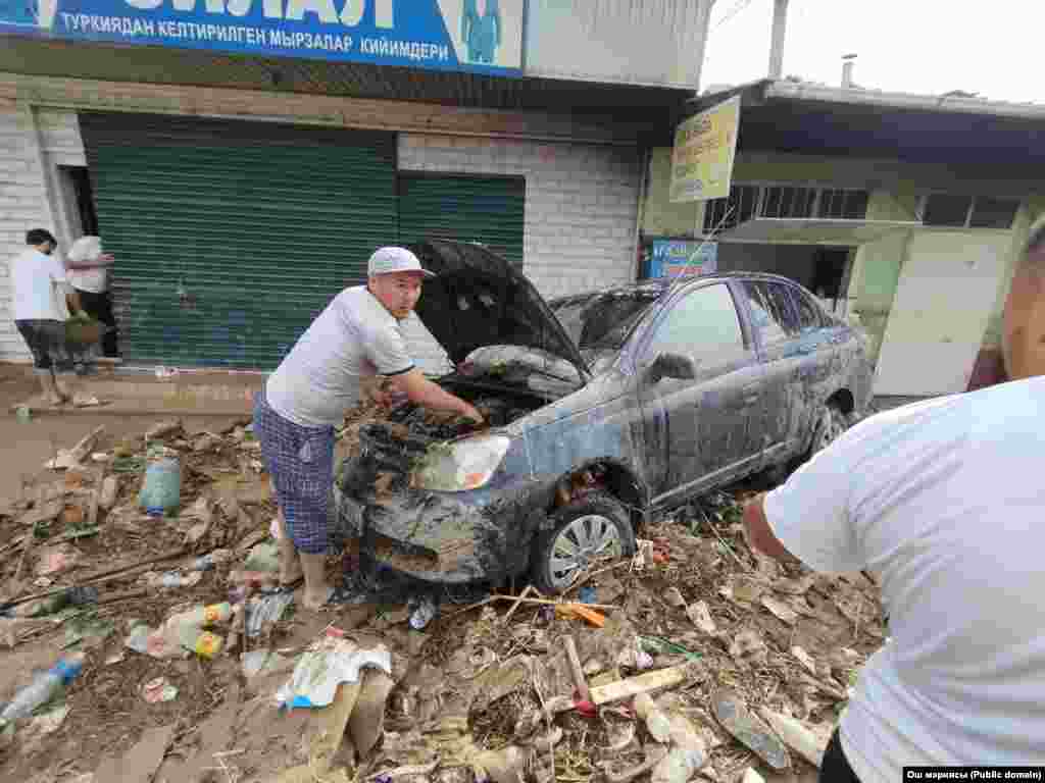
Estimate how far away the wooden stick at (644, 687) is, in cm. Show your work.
Edges: (590, 697), (687, 673)
Real size ≈ 41.2 cm
Apparent size = √((687 - 590)² + (697 - 673)²) = 100 px
Focal length ≈ 510 px
Distance from the camera = focal length · real size / apparent size = 510 · 41.2 / 100 = 210.1 cm
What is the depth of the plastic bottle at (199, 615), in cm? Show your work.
Edges: (165, 621), (233, 612)
Real size ≈ 34.3 cm
Apparent size = √((233 - 165)² + (621 - 612)²) = 69 px
Distance from the camera = focal length · real size / apparent size = 510 · 34.3 / 69 = 253.5 cm
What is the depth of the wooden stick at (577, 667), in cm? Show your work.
Edges: (565, 634), (588, 709)
Real size ≈ 32.9 cm
Apparent size = √((588 - 565)² + (709 - 634)²) = 78 px
Distance from the camera = focal length · real size / apparent size = 510 · 32.9 / 78 = 215.1 cm
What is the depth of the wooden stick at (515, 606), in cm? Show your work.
Edges: (530, 586), (502, 620)
Real size ≈ 21.3 cm
Apparent size = √((530 - 502)² + (620 - 586)²) = 44 px
Distance from the camera = focal length · real size / apparent size = 510 · 21.3 / 44 = 246.9 cm
